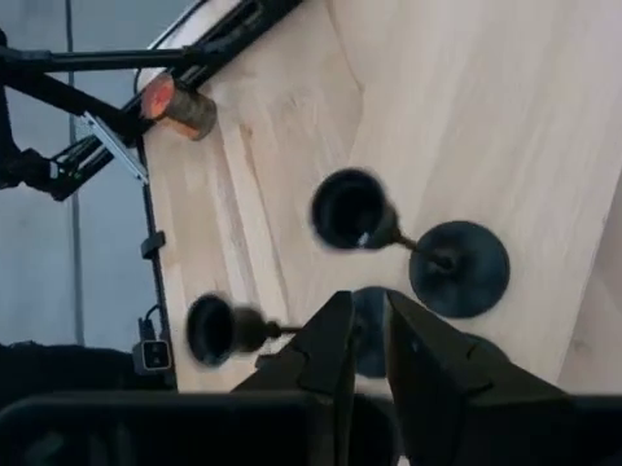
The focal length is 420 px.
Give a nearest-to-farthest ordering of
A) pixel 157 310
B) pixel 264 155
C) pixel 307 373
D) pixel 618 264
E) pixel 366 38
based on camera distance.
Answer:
pixel 307 373 → pixel 618 264 → pixel 366 38 → pixel 264 155 → pixel 157 310

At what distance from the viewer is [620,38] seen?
0.266 metres

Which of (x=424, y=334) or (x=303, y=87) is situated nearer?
(x=424, y=334)

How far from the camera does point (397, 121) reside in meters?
0.350

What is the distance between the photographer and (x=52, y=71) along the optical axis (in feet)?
2.181

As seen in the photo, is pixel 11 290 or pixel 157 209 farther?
pixel 11 290

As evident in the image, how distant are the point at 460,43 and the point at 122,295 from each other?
243.2cm

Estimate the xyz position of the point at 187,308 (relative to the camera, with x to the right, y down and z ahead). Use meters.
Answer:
(-0.195, 0.120, 0.668)

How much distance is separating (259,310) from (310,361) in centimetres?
52.7

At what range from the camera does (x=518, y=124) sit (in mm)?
292

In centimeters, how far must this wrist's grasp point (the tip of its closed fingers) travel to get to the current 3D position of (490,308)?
19.8

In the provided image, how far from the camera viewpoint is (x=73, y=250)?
9.223ft

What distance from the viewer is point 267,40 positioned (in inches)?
27.39

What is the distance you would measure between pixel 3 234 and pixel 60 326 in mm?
1302

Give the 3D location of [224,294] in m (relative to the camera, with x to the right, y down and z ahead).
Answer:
(-0.128, 0.092, 0.627)

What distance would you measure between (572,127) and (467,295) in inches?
5.21

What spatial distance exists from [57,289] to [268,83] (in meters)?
2.740

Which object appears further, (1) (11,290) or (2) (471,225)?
(1) (11,290)

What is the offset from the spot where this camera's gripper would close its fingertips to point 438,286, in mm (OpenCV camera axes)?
(75, 18, 182)

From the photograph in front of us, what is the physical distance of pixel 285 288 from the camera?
0.564m

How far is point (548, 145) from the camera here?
0.910ft

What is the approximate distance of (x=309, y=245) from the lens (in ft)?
1.830

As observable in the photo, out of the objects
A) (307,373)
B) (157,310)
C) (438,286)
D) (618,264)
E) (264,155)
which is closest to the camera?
(307,373)

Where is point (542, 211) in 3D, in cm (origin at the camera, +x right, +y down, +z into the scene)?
(15.4, -1.4, 27.2)

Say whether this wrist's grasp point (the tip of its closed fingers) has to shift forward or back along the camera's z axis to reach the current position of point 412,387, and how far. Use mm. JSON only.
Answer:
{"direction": "back", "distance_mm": 31}

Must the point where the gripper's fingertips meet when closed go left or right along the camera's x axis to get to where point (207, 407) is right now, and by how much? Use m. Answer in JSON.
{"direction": "left", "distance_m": 0.023}

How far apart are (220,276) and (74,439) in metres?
0.618
